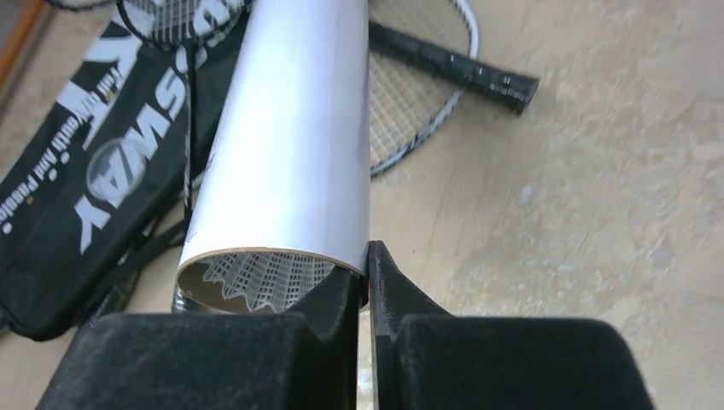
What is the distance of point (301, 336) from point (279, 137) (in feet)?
0.29

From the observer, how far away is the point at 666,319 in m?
0.24

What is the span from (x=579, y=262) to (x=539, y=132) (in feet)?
0.34

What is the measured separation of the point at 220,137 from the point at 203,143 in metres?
0.25

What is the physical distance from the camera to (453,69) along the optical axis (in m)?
0.28

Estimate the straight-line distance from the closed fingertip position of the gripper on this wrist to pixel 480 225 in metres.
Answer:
0.17

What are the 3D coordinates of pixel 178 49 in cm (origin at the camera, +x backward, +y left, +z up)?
(-39.4, 20.5, 17.4)

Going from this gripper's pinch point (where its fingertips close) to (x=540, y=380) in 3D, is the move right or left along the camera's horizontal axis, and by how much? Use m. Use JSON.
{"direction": "right", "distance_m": 0.016}

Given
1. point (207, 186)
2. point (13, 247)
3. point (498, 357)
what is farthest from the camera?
point (13, 247)

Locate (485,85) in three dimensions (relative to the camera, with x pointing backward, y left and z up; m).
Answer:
(-0.269, -0.085, 0.091)

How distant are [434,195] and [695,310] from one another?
0.19m

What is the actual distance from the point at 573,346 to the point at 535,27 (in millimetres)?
347

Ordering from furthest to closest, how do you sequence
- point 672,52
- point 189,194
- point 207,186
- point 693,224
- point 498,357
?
point 189,194
point 672,52
point 693,224
point 207,186
point 498,357

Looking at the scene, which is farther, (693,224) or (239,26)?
(239,26)

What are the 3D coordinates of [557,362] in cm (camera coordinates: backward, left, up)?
(-3.1, -1.6, -1.3)

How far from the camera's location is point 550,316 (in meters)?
0.26

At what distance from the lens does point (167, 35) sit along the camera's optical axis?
399mm

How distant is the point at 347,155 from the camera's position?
0.404 ft

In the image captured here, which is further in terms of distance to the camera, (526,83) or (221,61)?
(221,61)

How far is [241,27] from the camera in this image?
36.4cm

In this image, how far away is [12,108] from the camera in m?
0.48

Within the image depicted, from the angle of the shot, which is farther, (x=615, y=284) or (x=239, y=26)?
(x=239, y=26)

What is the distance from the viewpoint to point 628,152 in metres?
0.27

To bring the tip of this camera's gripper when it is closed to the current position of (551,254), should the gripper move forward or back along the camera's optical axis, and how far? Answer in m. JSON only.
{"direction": "forward", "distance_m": 0.123}

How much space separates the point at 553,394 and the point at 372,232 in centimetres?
28.3

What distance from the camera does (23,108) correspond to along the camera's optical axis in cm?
47.4

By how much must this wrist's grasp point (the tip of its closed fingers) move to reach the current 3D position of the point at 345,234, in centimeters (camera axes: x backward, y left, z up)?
(3.6, 0.6, 0.8)
